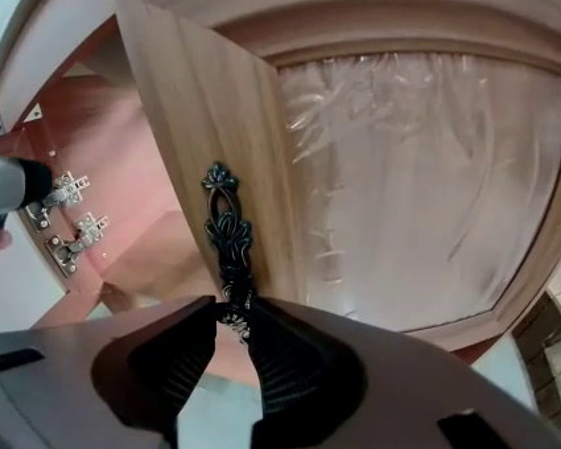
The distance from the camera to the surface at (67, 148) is 175 millimetres.
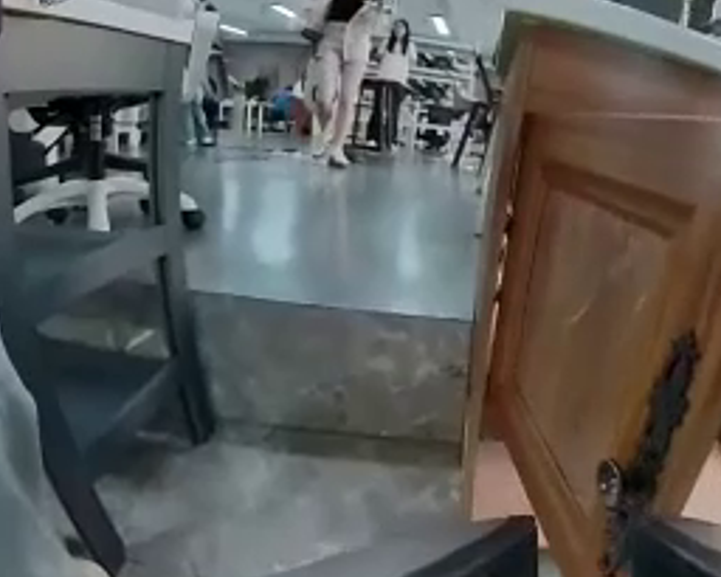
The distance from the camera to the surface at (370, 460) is 878 millimetres.
